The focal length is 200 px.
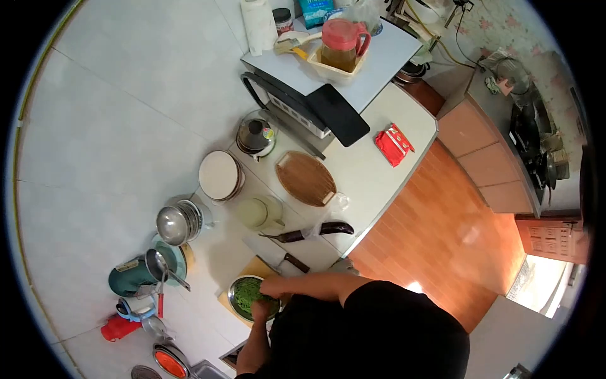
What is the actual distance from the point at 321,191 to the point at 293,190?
0.11 meters

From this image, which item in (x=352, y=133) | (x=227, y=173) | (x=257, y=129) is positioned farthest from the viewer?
(x=227, y=173)

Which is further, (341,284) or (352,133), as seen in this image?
(352,133)

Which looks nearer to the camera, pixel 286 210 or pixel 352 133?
pixel 352 133

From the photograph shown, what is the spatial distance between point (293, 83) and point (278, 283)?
59.5 cm

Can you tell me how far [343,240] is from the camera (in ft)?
2.46

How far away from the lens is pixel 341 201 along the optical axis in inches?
29.23

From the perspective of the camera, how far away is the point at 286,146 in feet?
2.63

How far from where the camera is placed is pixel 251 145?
2.679ft

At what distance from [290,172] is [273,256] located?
1.151 feet

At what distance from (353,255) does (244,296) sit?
3.188ft

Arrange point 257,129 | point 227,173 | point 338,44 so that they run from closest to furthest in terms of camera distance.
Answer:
point 338,44 → point 257,129 → point 227,173

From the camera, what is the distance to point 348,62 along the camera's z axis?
364mm

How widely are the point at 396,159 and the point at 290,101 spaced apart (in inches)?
20.17

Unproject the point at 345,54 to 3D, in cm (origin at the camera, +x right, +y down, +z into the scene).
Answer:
(9.7, -29.4, 33.8)

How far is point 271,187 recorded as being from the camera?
2.598 ft

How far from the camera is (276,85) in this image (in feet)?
1.55

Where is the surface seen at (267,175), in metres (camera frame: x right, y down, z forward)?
(-0.137, -0.060, 0.800)

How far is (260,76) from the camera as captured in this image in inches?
19.28

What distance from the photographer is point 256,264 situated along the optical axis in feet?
2.54

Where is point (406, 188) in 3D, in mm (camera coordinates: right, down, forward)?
(864, -15, 1418)

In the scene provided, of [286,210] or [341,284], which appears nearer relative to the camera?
[341,284]

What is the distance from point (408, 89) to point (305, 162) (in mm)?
1390
